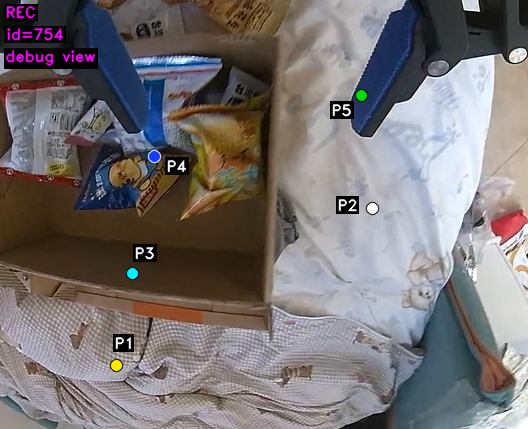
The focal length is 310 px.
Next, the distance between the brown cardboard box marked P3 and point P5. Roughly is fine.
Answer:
9 in
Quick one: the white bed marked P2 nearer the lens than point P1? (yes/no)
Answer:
yes
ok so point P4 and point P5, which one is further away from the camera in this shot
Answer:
point P4
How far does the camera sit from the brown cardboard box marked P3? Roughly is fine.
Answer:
10 in
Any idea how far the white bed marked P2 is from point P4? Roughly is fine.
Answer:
10 in
